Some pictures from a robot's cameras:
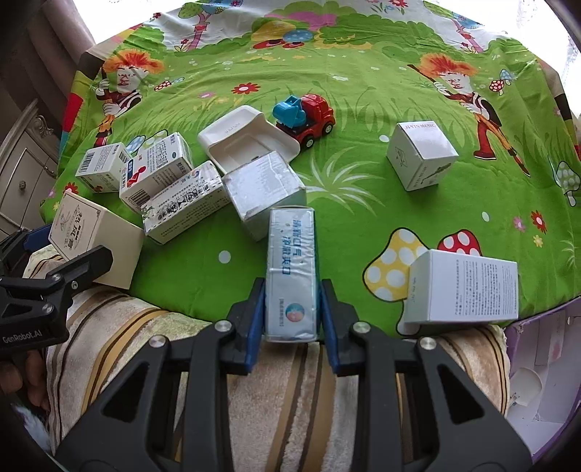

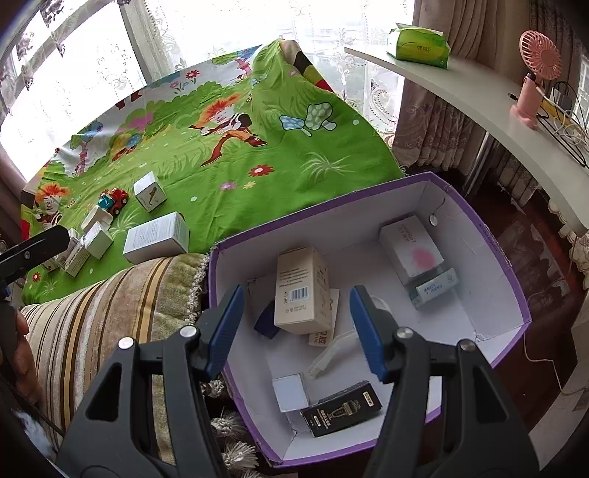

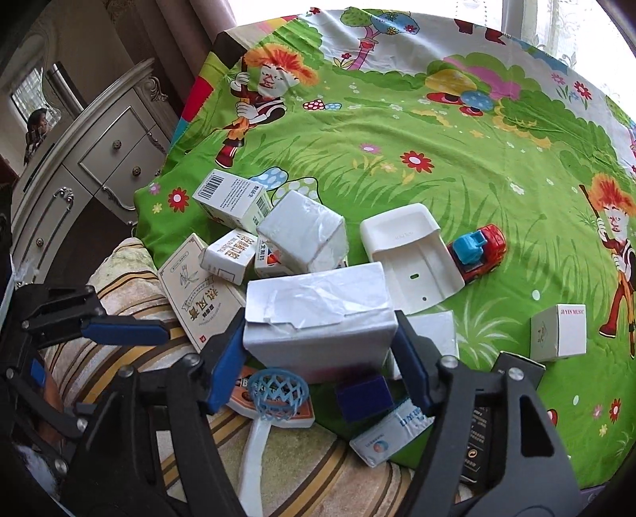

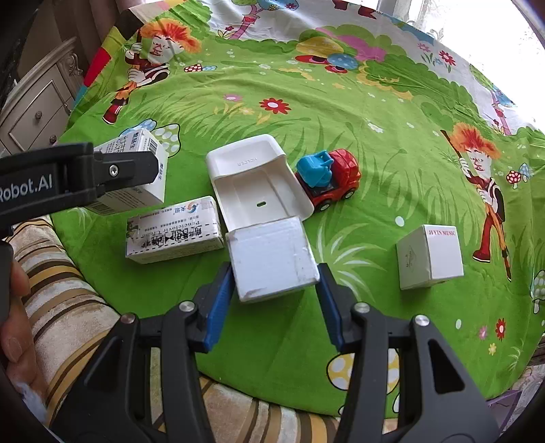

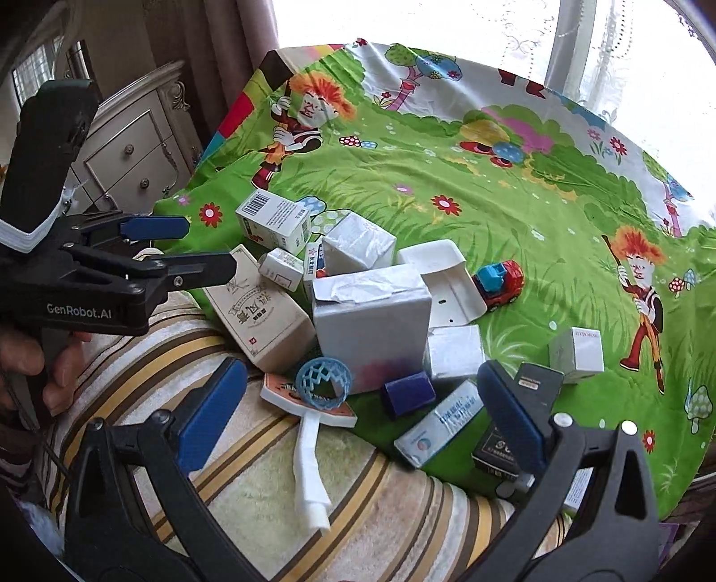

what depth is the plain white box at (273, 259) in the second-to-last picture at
110 mm
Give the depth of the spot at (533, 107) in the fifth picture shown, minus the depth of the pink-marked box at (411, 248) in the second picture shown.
82 mm
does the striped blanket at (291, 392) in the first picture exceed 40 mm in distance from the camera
yes
